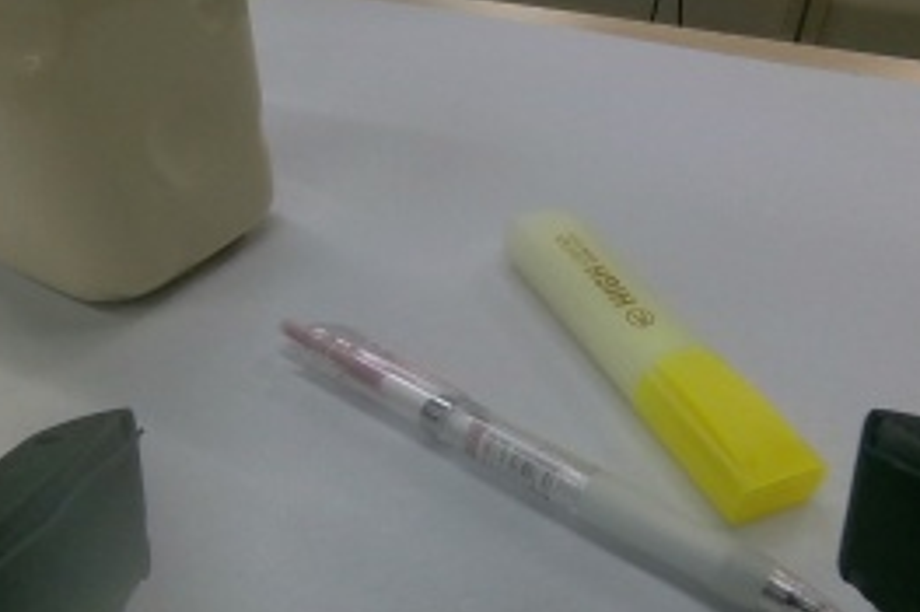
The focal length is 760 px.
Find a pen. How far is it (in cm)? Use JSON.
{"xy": [676, 550], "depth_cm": 15.2}
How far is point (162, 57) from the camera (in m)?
0.193
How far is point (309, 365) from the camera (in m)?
0.206
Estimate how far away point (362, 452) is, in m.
0.181
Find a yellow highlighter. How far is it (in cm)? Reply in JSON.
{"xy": [753, 466], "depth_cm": 15.8}
